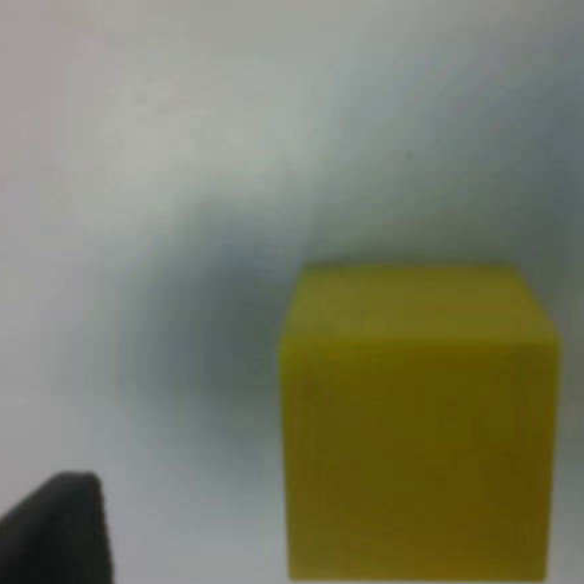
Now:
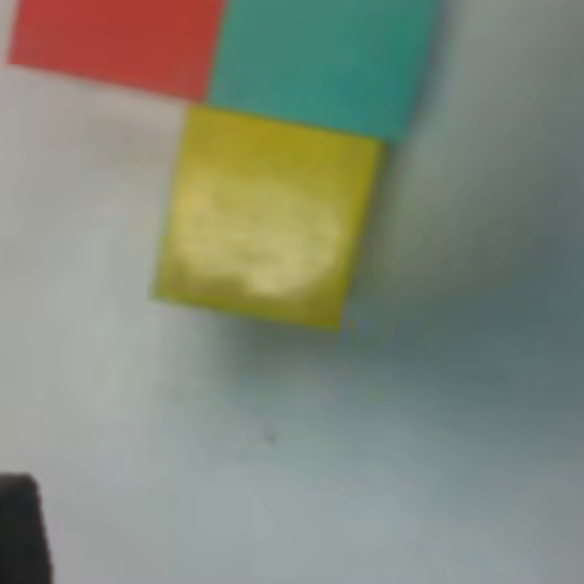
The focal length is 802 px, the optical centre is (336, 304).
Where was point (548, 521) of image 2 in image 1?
out of view
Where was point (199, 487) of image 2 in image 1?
out of view
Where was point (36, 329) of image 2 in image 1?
out of view
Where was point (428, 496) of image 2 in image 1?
out of view
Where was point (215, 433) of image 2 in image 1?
out of view
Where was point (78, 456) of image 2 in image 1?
out of view
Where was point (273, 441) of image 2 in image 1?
out of view
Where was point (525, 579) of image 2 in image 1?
out of view
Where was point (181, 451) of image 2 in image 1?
out of view
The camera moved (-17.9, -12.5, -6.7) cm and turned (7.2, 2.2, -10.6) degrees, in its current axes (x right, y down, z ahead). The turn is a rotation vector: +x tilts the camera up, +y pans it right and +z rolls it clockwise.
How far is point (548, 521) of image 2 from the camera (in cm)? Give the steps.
In image 1: out of view, so can't triangulate
Estimated depth ≈ 21.8 cm
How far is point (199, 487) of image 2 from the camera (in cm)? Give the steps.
In image 1: out of view, so can't triangulate
Estimated depth ≈ 22.2 cm
